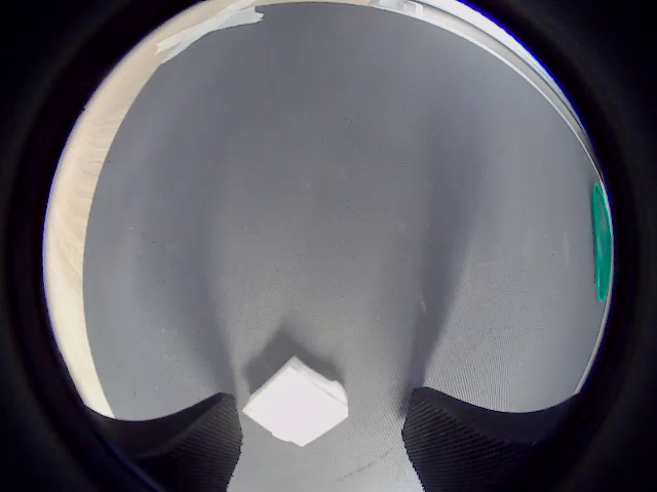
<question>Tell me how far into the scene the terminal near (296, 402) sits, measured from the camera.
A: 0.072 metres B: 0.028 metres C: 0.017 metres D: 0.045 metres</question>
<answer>A</answer>
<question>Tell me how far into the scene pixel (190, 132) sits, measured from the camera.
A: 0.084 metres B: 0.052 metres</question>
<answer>A</answer>
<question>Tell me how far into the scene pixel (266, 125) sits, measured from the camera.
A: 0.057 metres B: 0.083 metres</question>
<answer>B</answer>
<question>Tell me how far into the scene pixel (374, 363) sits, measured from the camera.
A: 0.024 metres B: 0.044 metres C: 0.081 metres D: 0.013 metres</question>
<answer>C</answer>
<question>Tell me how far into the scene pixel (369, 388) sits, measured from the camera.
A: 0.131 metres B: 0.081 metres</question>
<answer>B</answer>
